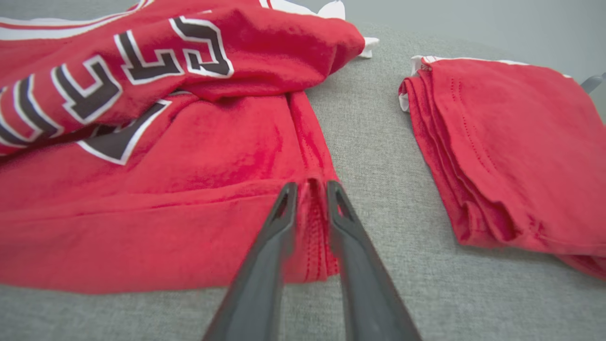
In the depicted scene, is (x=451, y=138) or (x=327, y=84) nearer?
(x=451, y=138)

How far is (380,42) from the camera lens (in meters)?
0.241

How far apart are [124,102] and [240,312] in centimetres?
12.0

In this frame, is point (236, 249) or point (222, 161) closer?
point (236, 249)

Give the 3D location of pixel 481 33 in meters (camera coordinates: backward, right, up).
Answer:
(-0.518, 0.408, 0.311)

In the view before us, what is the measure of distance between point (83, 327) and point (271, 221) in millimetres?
92

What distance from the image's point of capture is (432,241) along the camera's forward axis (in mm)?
126

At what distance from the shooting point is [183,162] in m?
0.112

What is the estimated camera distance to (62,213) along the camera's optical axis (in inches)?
3.52

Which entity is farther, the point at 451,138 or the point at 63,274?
the point at 451,138

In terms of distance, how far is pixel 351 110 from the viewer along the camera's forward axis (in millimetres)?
171

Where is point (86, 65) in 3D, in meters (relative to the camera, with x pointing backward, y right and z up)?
(-0.107, -0.103, 0.050)

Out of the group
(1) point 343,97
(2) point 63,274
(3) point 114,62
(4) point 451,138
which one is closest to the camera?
(2) point 63,274

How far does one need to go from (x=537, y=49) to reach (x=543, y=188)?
26.68 inches

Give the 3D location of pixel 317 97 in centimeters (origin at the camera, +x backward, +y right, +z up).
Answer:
(-17.4, 1.1, 5.4)

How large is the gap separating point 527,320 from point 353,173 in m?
0.115

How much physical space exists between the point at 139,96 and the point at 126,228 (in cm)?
6.9

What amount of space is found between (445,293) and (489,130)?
9.9 centimetres

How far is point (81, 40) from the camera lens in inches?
5.33

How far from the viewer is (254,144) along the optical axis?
12.8 centimetres

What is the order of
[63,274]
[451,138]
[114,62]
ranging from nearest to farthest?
1. [63,274]
2. [114,62]
3. [451,138]

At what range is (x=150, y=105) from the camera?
124 mm

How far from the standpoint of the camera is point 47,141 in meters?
0.107
